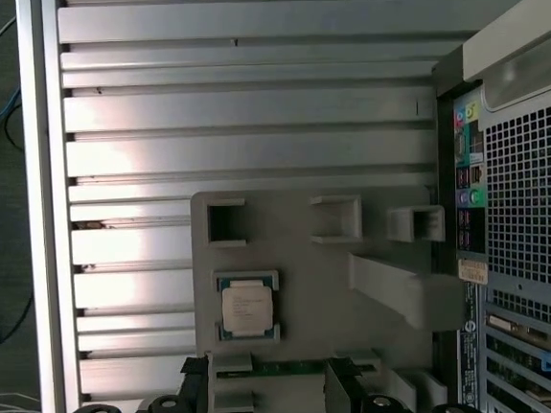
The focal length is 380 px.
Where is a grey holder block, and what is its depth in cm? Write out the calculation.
Location: (414, 223)
Edges: (387, 224), (444, 224)
Span in the image = 444 - 387 = 57 px
Actual span: about 4.6 cm
Distance = focal length * actual span / span in the image = 380 * 4.6 / 57 = 30.7 cm
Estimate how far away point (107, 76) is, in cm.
33.7
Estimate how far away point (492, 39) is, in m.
0.256
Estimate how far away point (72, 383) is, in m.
0.344
